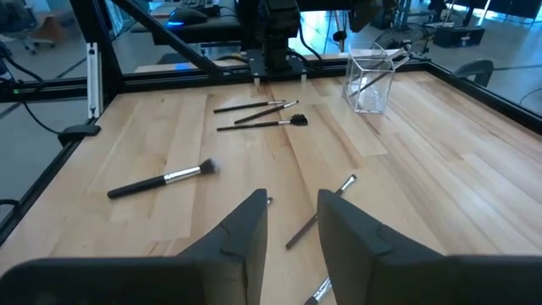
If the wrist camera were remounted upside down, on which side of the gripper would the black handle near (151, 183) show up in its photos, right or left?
right
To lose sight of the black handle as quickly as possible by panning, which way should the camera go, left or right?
right
